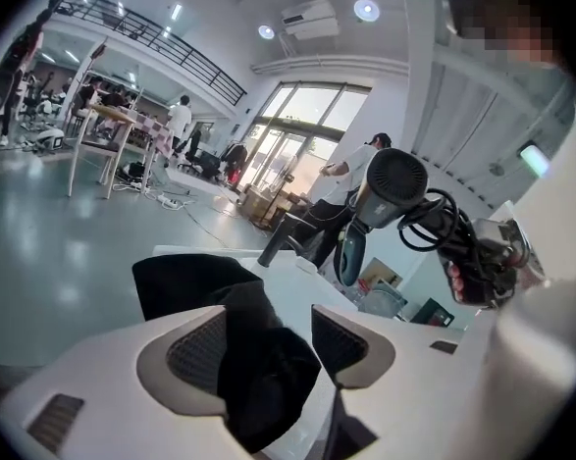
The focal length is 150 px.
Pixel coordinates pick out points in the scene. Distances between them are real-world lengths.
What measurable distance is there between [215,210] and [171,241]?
1.253 meters

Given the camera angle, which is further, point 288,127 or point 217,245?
point 288,127

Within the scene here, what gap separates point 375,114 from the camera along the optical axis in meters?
2.482

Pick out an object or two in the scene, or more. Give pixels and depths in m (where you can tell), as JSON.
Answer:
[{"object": "bag", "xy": [258, 369]}, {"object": "dryer", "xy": [392, 183], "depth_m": 0.141}]

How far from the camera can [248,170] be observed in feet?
14.183

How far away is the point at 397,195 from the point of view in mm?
140

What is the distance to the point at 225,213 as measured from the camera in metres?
2.233

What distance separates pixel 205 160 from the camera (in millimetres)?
4261

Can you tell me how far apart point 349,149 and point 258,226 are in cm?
238.9

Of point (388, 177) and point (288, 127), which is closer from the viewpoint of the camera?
point (388, 177)

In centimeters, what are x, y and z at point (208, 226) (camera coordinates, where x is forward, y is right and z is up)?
(152.2, -88.9, 4.7)

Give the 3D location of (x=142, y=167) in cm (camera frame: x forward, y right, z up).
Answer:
(131.0, -184.0, 83.2)

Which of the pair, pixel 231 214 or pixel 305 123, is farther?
pixel 305 123

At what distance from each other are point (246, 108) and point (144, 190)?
5.254 meters

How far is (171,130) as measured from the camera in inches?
40.58

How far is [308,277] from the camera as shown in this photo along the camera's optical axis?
0.598 m

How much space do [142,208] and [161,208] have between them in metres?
0.214

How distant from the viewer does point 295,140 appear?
3689mm
